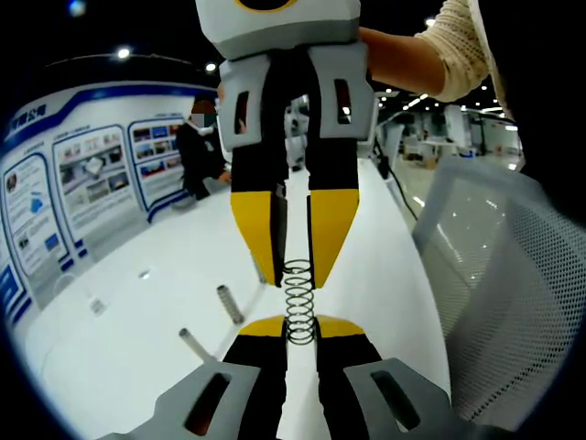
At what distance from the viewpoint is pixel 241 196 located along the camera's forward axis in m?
0.086

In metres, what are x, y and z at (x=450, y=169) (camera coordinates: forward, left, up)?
(0.243, -0.263, 0.094)

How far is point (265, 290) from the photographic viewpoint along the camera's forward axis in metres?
0.275

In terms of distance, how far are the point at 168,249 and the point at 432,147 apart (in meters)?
6.007

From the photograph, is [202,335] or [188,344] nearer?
[188,344]

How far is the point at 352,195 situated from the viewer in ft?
0.248

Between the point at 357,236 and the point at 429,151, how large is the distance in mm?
5658

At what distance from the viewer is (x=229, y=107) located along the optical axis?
0.281ft

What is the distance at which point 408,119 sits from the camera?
14.600ft

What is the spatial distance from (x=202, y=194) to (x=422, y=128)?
591.2 centimetres

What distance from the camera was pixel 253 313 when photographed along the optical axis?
0.763 feet

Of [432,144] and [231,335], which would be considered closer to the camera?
[231,335]

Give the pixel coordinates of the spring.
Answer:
(299, 303)

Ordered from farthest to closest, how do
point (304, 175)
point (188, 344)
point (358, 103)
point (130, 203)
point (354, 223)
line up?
point (130, 203)
point (304, 175)
point (354, 223)
point (188, 344)
point (358, 103)

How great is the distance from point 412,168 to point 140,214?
5.340 meters

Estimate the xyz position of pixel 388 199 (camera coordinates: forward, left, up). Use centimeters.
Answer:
(53.2, -27.7, 7.6)

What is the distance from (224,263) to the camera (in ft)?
1.212

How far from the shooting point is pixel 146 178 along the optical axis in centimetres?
174.4

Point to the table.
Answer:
[120,321]
